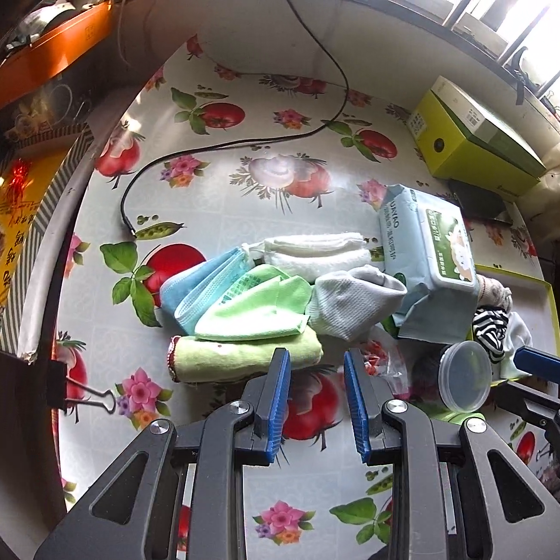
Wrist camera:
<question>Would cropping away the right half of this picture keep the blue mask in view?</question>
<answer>yes</answer>
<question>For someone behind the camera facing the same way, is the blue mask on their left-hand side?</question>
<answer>yes</answer>
